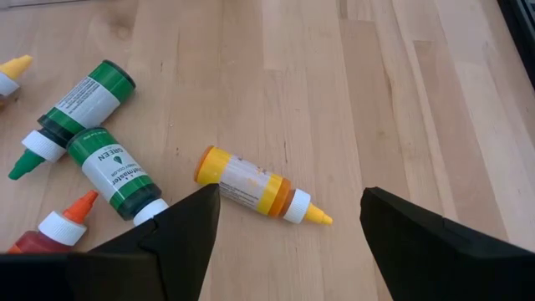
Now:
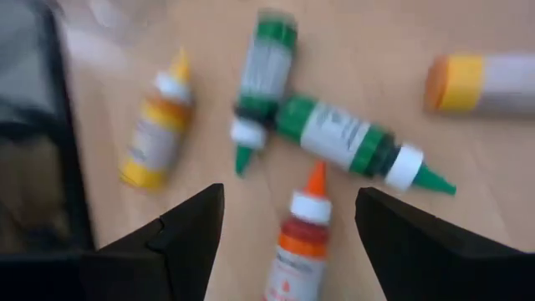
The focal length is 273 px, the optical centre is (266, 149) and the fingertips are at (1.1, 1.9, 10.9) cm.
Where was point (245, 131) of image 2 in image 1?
[39, 141]
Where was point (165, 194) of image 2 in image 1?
out of view
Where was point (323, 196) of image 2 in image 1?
[81, 220]
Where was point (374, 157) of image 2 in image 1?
[130, 197]
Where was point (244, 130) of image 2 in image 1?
[40, 139]
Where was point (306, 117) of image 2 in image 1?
[96, 147]
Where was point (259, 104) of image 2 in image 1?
[65, 122]
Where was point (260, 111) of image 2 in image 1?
[65, 129]
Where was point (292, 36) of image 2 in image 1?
[128, 87]
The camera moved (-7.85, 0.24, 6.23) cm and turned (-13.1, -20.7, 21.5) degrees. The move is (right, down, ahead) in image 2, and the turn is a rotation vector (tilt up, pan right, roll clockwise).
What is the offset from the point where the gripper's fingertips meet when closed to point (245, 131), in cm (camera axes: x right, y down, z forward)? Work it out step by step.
Match in image 1: (39, 141)
Lens distortion: small
Without the rotation = (39, 141) rotated by (13.1, 20.7, -21.5) degrees = (170, 139)
Shift in x = 170 - 245 = -75 px
Pixels from centre = 170 - 266 = -96 px
Depth = (focal length * move right - pixels from centre * move ahead) / shift = (273 * (-7.85) - (-96) * 6.23) / (-75) = (-2143.05 - (-598.08)) / (-75) = -1544.97 / (-75) = 20.6 cm
Right of the camera = (x - centre x) * depth / focal length = (245 - 266) * 20.6 / 273 = -1.6 cm
Down from the camera = (y - centre y) * depth / focal length = (131 - 149) * 20.6 / 273 = -1.4 cm
Offset = (right, down, depth) - fingertips = (-1.6, -1.4, 20.6) - (1.1, 1.9, 10.9) = (-2.7, -3.3, 9.7) cm
Between the fingers? no
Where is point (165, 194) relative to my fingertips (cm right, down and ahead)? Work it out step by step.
Match in image 1: out of view, so can't triangulate
Depth ≈ 24.5 cm
Right of the camera = (x - centre x) * depth / focal length = (165 - 266) * 24.5 / 273 = -9.1 cm
Down from the camera = (y - centre y) * depth / focal length = (194 - 149) * 24.5 / 273 = 4.0 cm
Offset = (right, down, depth) - fingertips = (-9.1, 4.0, 24.5) - (1.1, 1.9, 10.9) = (-10.2, 2.1, 13.6) cm
Between the fingers? no
